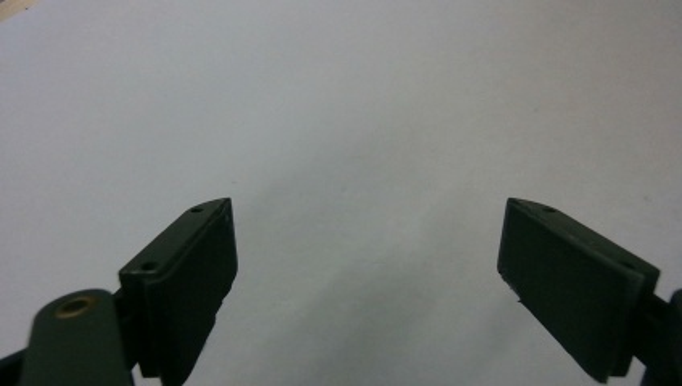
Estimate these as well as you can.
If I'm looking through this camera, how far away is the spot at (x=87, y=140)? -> 0.20m
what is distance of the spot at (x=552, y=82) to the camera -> 0.17m
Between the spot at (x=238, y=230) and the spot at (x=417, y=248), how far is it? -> 0.08m
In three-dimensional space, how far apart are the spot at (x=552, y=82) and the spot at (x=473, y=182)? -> 0.07m
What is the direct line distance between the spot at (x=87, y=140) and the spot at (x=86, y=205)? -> 0.05m
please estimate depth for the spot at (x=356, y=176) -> 0.16m
